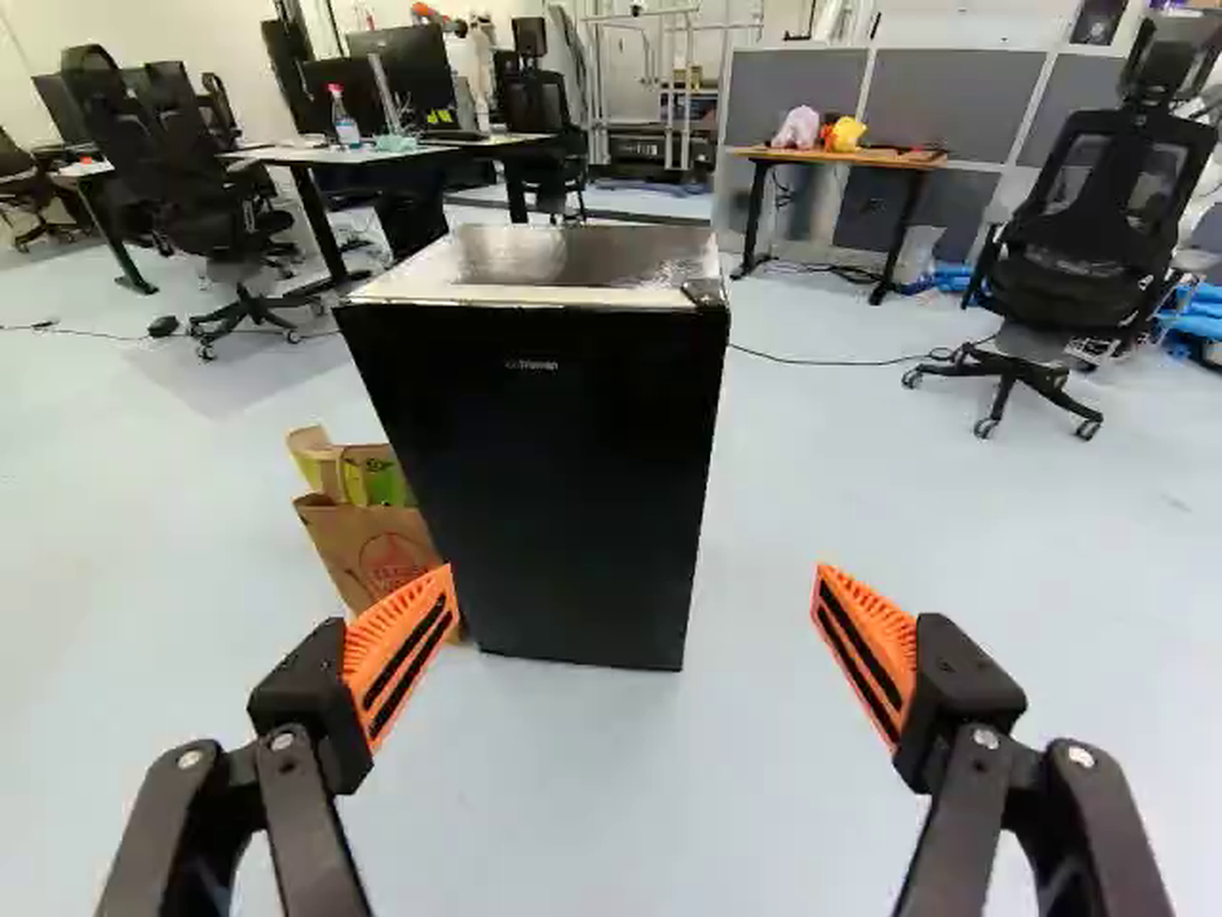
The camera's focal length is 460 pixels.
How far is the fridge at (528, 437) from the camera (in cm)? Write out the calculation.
True size ≈ 44.0 cm
Opposite edges: (383, 425), (710, 452)
Size in the image = √((710 - 383)² + (452 - 425)²) = 328 px
Distance = focal length · true size / size in the image = 460 · 44.0 / 328 = 61.7 cm
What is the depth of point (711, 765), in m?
0.841
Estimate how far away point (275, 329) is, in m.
2.515
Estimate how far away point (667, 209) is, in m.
4.474
